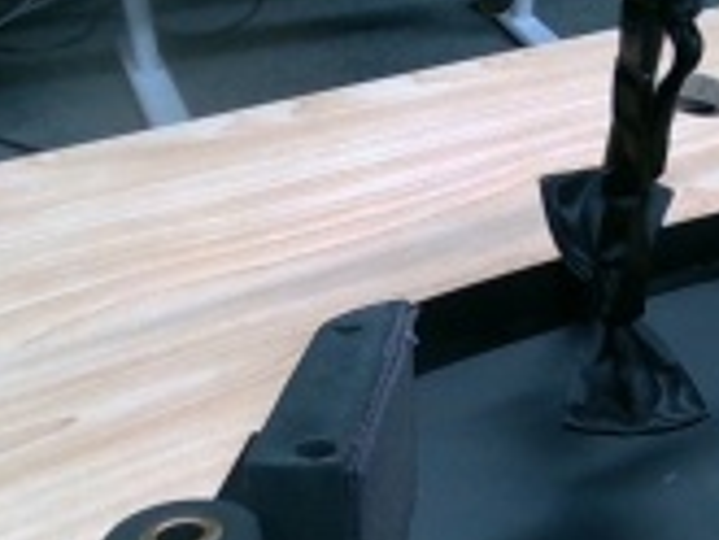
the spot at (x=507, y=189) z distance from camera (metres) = 0.468
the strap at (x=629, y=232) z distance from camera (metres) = 0.300
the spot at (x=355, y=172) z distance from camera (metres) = 0.481
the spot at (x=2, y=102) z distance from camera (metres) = 1.732
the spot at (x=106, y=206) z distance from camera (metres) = 0.460
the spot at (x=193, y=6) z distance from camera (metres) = 2.009
